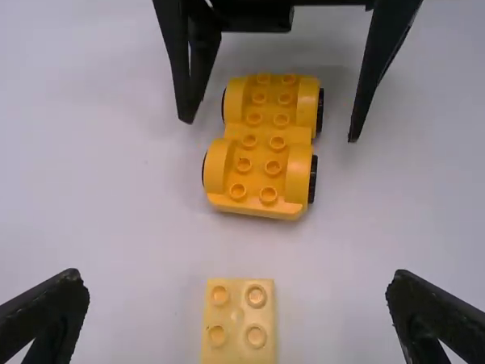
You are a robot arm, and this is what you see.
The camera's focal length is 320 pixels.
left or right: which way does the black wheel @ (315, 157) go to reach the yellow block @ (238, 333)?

left

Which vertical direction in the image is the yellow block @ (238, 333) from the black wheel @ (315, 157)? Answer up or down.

down

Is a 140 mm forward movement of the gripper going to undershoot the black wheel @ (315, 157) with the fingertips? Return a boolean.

false

